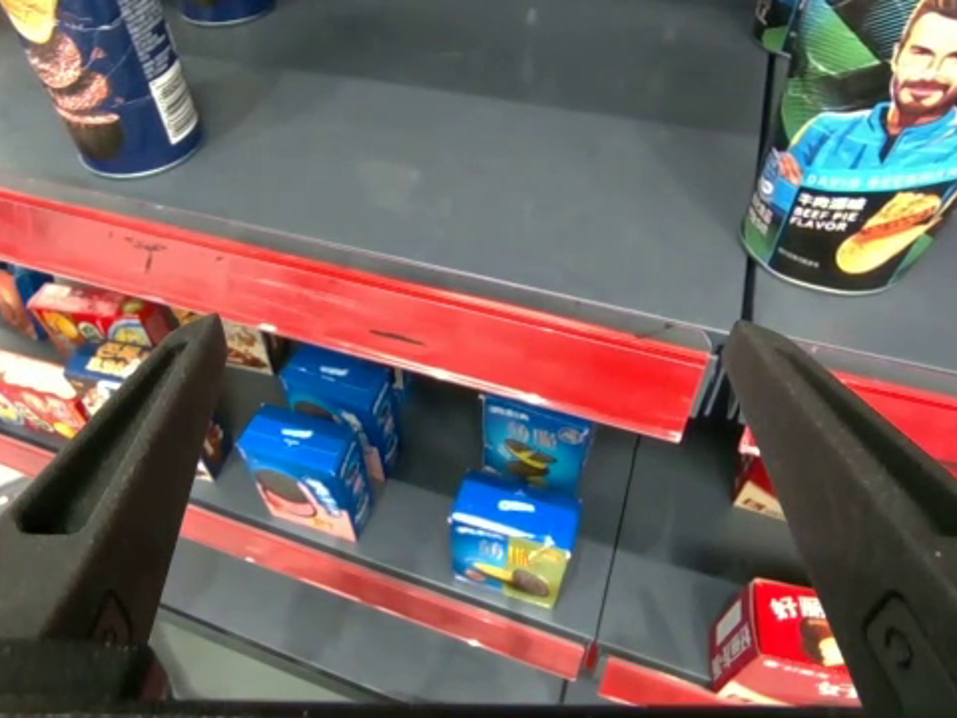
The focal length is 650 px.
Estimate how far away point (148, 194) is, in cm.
32.4
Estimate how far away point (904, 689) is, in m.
0.075
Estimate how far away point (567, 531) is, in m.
0.483
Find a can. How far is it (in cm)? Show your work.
Position in the image: (106, 66)
Opposite edges: (52, 99), (170, 42)
Size in pixels = √((170 − 52)² + (99 − 42)²) = 131 px
Real size ≈ 6.1 cm
Depth = focal length × real size ÷ size in pixels = 650 × 6.1 ÷ 131 = 30.3 cm
